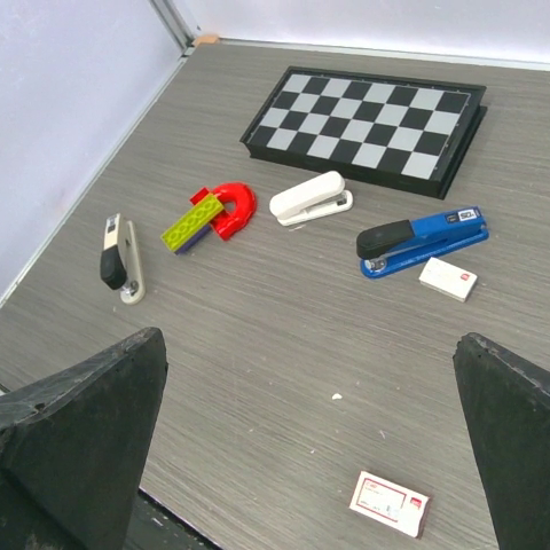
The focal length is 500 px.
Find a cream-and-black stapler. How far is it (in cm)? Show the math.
Pixel: (120, 269)
Endpoints: (99, 263), (139, 256)
Size in pixels = sqrt((139 - 99)**2 + (263 - 256)**2) = 41 px
Physical size ~ 5.8 cm
Depth = focal length * physical size / size in pixels = 500 * 5.8 / 41 = 70.7 cm
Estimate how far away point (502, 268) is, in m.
0.548
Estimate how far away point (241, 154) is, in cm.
77.5
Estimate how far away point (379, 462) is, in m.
0.496
